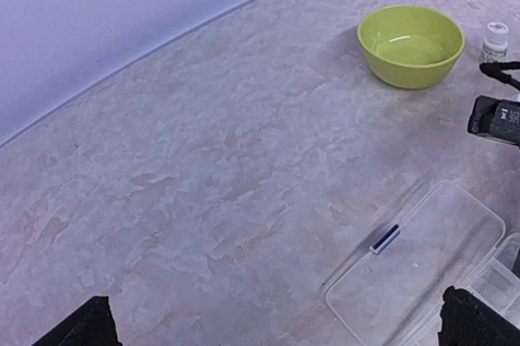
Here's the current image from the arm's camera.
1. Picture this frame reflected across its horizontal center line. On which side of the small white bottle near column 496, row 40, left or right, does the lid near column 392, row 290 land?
left
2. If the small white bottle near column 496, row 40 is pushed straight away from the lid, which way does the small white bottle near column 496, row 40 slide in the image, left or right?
right
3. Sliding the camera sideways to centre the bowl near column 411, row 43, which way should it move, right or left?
right
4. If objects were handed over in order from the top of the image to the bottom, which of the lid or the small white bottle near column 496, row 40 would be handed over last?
the lid
